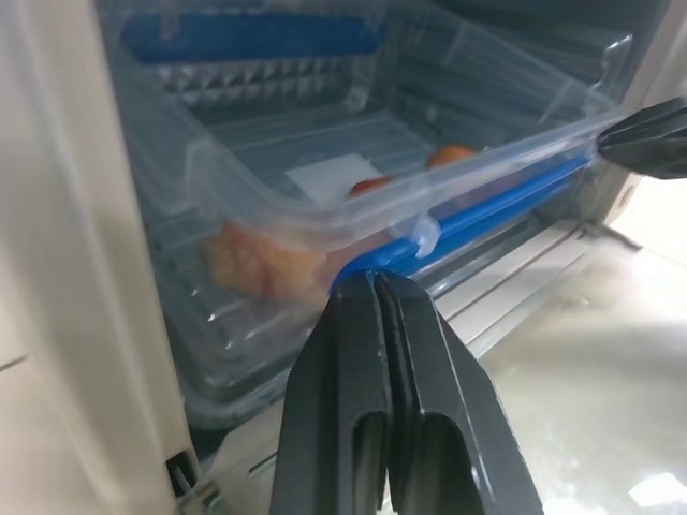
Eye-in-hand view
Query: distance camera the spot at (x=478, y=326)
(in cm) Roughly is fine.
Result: 20
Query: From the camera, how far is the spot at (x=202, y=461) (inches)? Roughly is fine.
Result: 5
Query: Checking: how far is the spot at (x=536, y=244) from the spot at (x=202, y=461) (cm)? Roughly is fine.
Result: 22
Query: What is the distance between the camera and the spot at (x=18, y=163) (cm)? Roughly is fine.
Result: 6
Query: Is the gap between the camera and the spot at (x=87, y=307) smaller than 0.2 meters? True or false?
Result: True
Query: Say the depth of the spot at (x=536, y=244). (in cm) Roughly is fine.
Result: 26
